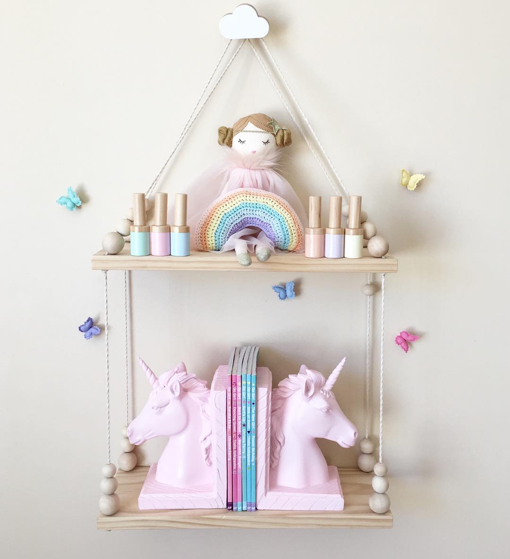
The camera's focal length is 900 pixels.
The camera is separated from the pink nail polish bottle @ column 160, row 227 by 1.16 metres.
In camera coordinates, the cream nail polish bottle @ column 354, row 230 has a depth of 1.17 metres.
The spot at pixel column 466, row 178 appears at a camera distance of 1.29 metres.
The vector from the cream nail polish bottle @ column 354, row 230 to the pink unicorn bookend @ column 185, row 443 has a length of 0.37 metres.
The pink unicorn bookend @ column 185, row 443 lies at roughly 1.23 metres from the camera.
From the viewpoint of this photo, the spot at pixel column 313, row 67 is 1.27 metres away.
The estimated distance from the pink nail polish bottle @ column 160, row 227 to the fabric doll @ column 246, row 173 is 0.15 metres.
